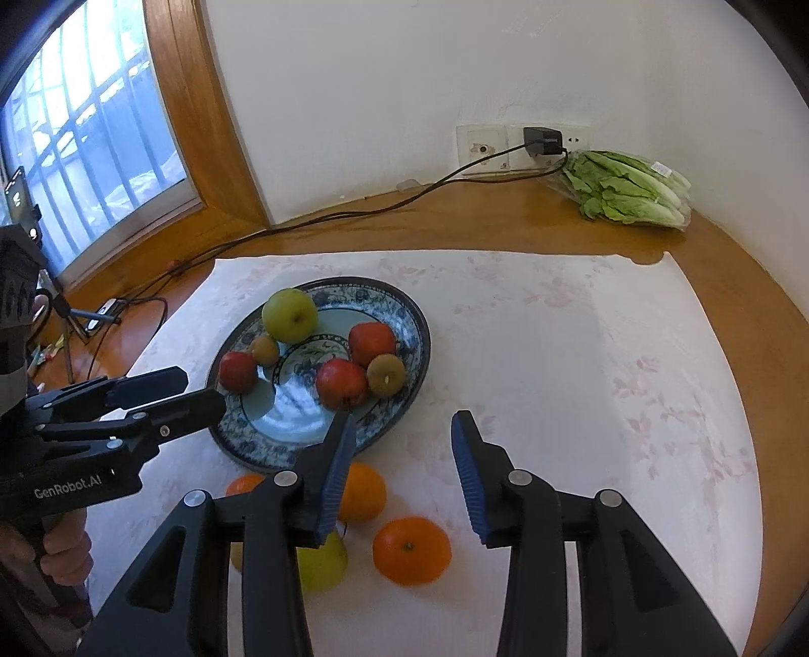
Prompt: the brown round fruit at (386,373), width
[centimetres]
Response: 2.3cm or so.

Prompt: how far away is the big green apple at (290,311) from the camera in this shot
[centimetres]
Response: Somewhere near 21.6cm.

